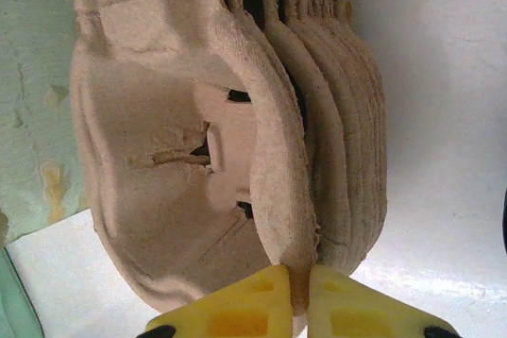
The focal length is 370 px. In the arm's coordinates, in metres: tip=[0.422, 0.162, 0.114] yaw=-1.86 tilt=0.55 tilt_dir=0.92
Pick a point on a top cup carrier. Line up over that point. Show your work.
Top cup carrier: at (183, 115)
Going straight down, the gripper lands at: (326, 257)
Gap right in the image ~ -0.076 m
Gap up in the image ~ 0.031 m
Image right, in the arm's axes = (cos(yaw), sin(yaw)) = (cos(-1.86), sin(-1.86)) = (-0.285, -0.958)
Image up, in the arm's axes = (-sin(yaw), cos(yaw)) = (0.958, -0.285)
Move = gap right * image right + gap up * image up = -0.076 * (-0.285, -0.958) + 0.031 * (0.958, -0.285) = (0.051, 0.064) m
Goal = tip + move = (0.422, 0.162) + (0.051, 0.064) = (0.473, 0.226) m
Length of the move = sqrt(0.051**2 + 0.064**2) = 0.082 m
Already lined up (within 0.02 m)? 0.082 >= 0.02, so no
